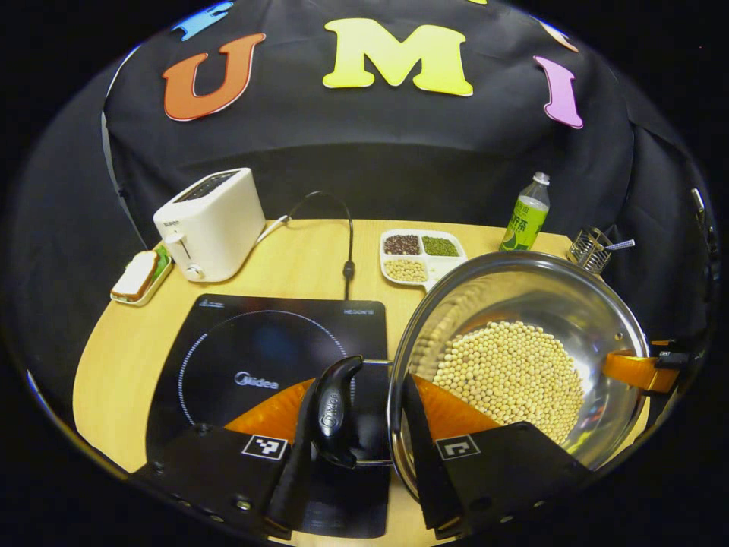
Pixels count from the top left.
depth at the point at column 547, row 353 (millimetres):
178
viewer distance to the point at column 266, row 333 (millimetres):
250
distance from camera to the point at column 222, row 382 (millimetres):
194
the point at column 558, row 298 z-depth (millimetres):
187
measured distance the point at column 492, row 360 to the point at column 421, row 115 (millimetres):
537
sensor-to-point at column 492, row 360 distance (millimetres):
180
